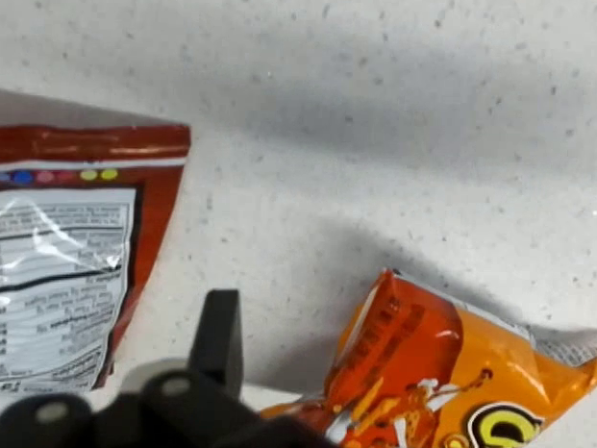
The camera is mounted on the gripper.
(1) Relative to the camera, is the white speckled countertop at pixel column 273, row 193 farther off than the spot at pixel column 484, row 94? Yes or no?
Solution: yes
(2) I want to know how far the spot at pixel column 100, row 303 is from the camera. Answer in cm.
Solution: approximately 25 cm
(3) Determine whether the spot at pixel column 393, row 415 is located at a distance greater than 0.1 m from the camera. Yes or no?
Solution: yes
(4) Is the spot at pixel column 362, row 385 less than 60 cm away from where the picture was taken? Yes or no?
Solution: yes
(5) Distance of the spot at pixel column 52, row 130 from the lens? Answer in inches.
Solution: approximately 8 in
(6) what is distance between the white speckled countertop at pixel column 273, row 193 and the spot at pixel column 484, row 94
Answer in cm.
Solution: approximately 8 cm
